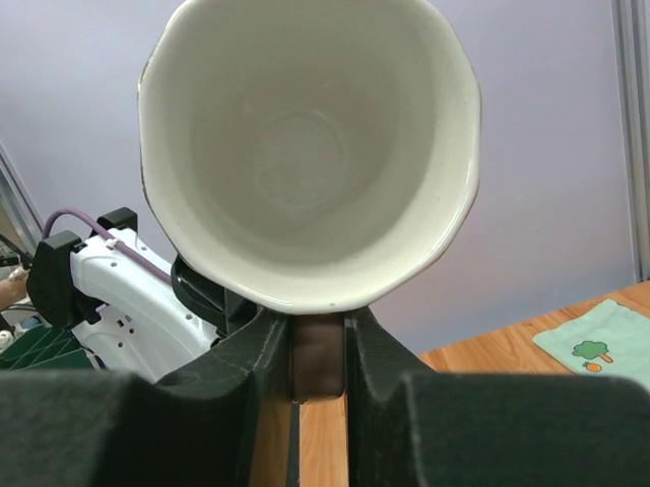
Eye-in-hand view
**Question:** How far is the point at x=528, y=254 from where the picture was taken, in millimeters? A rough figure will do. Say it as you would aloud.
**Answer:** seven hundred ninety-five millimetres

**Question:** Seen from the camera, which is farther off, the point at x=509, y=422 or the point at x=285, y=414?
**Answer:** the point at x=285, y=414

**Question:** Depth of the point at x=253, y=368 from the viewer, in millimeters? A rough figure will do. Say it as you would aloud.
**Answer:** eighty-one millimetres

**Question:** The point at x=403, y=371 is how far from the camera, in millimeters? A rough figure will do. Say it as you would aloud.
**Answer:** seventy-eight millimetres

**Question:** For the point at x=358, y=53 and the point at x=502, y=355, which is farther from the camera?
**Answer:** the point at x=502, y=355

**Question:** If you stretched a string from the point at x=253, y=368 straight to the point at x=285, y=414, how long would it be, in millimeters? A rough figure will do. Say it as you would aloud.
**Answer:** thirty-five millimetres

